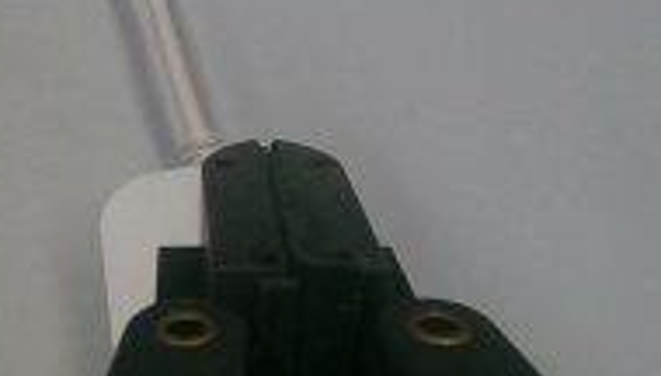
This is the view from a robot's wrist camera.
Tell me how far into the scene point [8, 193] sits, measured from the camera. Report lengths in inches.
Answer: 9.1 in.
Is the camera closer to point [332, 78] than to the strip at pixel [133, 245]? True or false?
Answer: False.
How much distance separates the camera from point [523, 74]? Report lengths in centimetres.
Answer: 28.5 cm.
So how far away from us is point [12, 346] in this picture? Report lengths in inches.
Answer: 8.2 in.
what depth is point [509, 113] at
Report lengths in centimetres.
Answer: 27.6 cm.
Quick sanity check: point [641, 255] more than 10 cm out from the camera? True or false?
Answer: True.
